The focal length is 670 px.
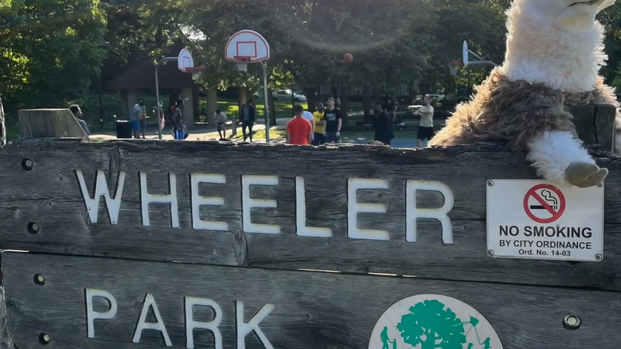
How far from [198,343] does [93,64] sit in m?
35.9

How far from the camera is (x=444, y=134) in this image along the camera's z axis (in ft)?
7.05

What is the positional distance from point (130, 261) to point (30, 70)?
109 feet

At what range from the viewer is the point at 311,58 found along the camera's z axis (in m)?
28.1

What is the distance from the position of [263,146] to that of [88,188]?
2.11ft

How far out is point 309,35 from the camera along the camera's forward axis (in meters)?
27.8

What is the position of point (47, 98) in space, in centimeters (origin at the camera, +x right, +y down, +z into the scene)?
(-1415, -409, 3668)

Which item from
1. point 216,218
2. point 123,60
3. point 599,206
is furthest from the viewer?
point 123,60

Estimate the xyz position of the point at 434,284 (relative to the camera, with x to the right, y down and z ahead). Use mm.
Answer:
(365, 325, 1961)

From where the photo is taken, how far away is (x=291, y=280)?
6.93 ft

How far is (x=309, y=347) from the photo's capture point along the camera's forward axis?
213 cm

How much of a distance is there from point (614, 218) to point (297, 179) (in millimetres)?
914

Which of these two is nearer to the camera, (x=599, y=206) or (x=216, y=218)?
(x=599, y=206)

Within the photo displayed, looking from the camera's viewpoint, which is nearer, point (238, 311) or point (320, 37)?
point (238, 311)

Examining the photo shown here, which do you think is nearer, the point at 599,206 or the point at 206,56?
the point at 599,206

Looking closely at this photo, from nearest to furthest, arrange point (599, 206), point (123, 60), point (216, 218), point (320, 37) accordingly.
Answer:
point (599, 206)
point (216, 218)
point (320, 37)
point (123, 60)

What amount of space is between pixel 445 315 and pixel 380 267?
235mm

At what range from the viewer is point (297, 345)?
214cm

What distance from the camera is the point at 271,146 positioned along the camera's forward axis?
2.11 meters

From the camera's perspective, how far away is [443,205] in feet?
6.31

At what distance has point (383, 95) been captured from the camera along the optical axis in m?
33.5

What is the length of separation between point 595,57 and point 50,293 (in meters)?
1.97

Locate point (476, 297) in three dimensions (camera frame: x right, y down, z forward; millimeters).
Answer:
(481, 356, 1924)
